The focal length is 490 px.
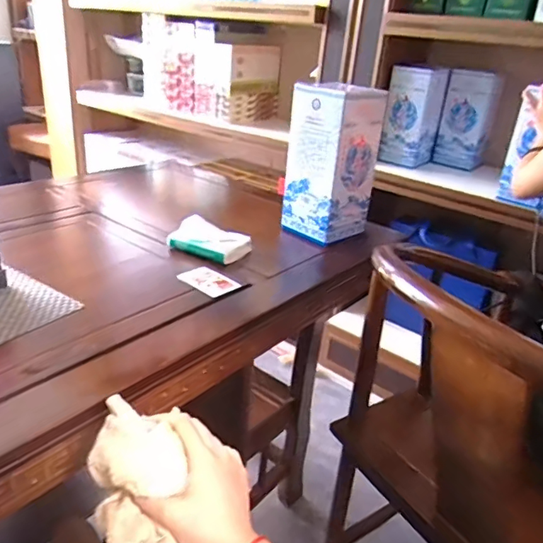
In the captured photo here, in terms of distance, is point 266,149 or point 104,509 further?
point 266,149

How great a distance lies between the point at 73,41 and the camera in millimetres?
2324

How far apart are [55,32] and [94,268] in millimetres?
1150

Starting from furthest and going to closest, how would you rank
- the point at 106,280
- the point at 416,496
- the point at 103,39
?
the point at 106,280
the point at 103,39
the point at 416,496

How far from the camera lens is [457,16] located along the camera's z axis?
53.09 inches

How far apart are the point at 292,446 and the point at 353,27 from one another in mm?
1200

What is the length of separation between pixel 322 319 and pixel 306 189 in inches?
11.50

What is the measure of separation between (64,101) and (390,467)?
2353 mm

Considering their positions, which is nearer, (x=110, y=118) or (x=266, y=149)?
(x=266, y=149)

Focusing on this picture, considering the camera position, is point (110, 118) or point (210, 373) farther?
point (110, 118)

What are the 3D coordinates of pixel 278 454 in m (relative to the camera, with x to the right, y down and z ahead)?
(0.017, 0.459, 1.234)

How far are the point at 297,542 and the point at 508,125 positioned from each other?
1.306 m

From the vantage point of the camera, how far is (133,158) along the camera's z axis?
2.369 metres

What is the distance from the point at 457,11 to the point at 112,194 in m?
1.764

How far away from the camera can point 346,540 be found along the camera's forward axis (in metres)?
1.019

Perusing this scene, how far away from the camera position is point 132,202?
2484 mm

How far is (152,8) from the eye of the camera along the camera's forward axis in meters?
2.009

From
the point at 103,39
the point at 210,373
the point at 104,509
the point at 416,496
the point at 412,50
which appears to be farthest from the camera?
the point at 103,39

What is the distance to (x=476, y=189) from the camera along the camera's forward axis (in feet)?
4.745

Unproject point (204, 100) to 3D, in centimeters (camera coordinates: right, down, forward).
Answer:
(-26.6, -67.8, 195.0)

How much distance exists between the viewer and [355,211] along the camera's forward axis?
96.8cm

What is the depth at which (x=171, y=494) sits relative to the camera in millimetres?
422

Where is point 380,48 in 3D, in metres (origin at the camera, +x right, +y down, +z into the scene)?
(0.321, -0.654, 1.445)
